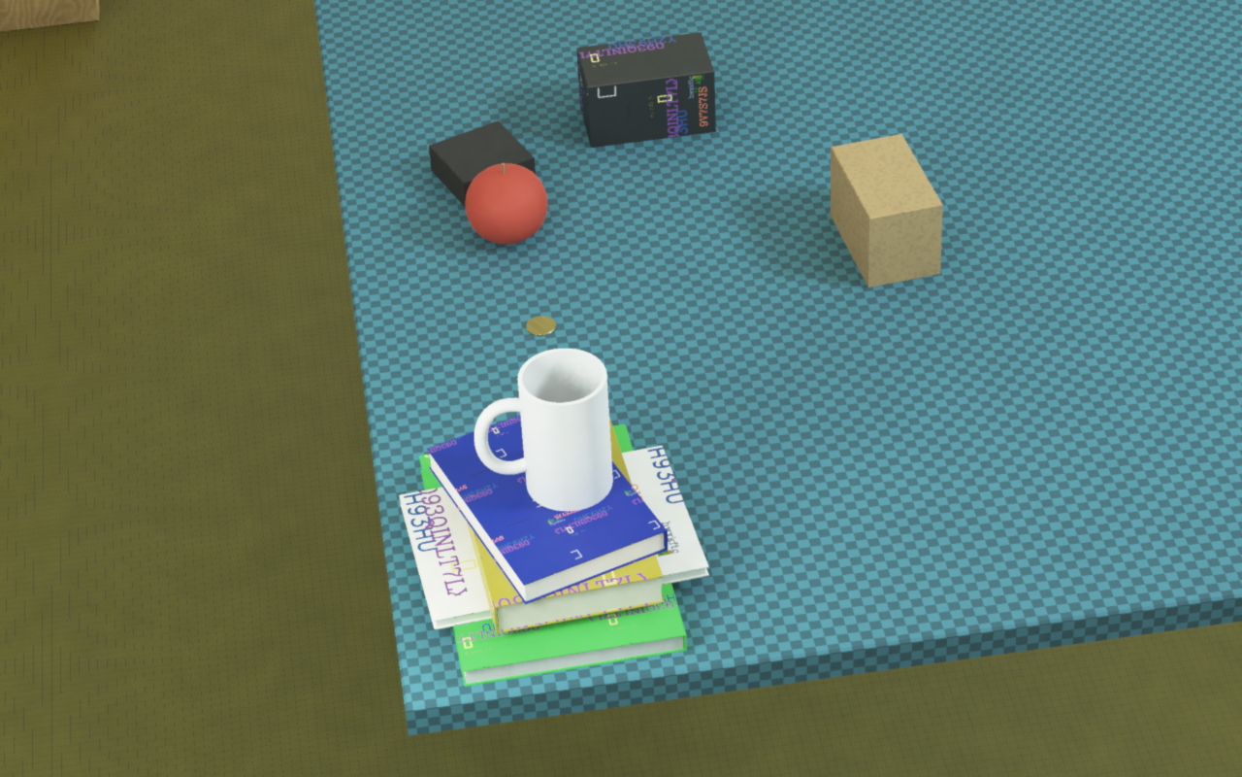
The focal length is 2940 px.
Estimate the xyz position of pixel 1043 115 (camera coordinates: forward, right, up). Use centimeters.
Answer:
(271.2, 39.0, 25.2)

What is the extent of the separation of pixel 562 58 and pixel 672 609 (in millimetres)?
777

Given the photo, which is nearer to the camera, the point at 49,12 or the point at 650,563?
the point at 650,563

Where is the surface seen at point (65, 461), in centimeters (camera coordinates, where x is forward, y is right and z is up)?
(368.1, -69.5, -9.2)

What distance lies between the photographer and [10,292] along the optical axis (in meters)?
3.950

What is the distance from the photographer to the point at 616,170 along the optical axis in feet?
8.771

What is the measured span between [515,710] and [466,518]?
0.514 ft

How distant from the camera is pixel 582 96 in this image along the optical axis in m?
2.714

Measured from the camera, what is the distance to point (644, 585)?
2192mm

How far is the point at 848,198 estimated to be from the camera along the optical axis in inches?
99.78

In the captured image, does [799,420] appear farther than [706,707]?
No

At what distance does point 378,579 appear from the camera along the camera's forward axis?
11.468 ft

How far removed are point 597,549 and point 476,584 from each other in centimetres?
10.6

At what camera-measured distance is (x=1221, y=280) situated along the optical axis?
2.516 meters

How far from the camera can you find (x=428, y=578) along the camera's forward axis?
2236mm

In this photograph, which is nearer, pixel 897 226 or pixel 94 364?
pixel 897 226

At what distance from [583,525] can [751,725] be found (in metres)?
1.134

